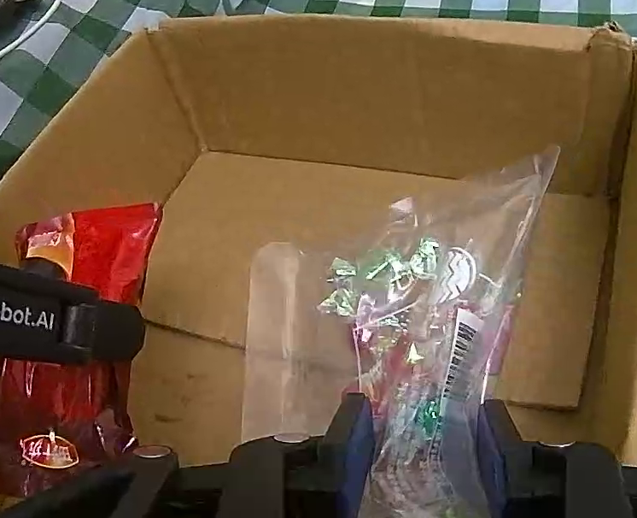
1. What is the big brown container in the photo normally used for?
Storing or shipping goods
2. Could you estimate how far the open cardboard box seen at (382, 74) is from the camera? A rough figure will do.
31 cm
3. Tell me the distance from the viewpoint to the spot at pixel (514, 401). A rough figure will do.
25 cm
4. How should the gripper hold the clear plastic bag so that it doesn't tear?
Gently but securely, without sharp pulling
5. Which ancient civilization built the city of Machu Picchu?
The Inca civilization built Machu Picchu.
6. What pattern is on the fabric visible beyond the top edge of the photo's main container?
Green and white checks
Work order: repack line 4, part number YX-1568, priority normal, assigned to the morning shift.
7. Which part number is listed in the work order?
YX-1568
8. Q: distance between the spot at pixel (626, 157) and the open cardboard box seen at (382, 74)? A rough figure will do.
13 cm
